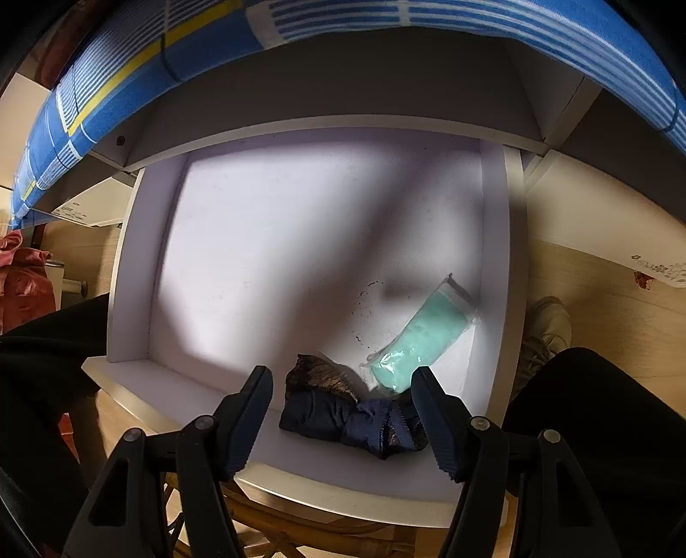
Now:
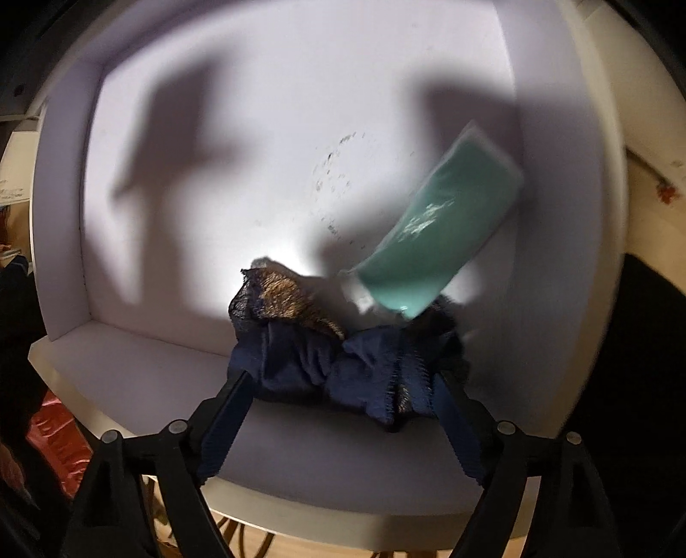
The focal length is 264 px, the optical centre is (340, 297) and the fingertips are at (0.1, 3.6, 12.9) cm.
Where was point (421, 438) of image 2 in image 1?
[403, 464]
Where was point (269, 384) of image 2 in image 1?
[309, 424]
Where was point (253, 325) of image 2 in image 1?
[301, 389]
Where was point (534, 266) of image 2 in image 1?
[476, 366]
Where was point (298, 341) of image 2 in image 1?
[330, 401]
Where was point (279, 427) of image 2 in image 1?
[314, 451]
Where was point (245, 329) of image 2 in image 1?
[296, 391]
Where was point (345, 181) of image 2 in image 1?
[369, 310]
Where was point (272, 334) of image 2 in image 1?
[314, 396]
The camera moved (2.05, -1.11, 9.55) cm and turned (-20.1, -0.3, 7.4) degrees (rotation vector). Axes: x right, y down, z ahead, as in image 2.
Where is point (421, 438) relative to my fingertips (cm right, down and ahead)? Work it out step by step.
Match in image 1: (403, 464)
Lens distortion: too large to triangulate
Estimated depth ≈ 12.4 cm
Right of the camera ≈ 4.4 cm
Down from the camera ≈ 7.7 cm
From the fingertips = (right, down, depth) - fingertips = (4.4, 7.7, 12.4) - (0.1, 3.6, 12.9) = (4.3, 4.1, -0.5) cm
If I closed now, would that point be between the fingertips? no
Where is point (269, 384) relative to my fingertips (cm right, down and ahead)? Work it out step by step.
Match in image 1: (309, 424)
Lens distortion: too large to triangulate
Estimated depth ≈ 13.4 cm
Right of the camera ≈ -3.8 cm
Down from the camera ≈ 4.7 cm
From the fingertips = (right, down, depth) - fingertips = (-3.8, 4.7, 13.4) - (0.1, 3.6, 12.9) = (-3.9, 1.1, 0.5) cm
If I closed now, would that point be between the fingertips? maybe
